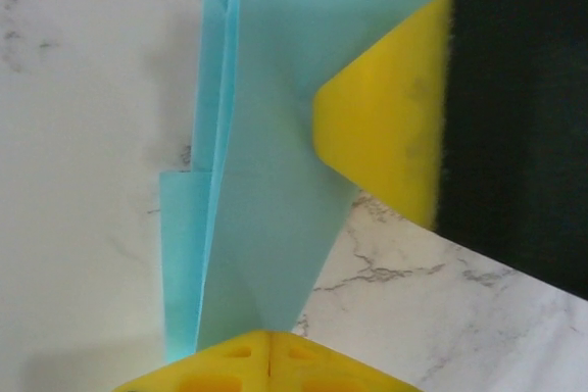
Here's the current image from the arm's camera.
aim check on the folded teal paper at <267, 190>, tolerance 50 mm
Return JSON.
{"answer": true}
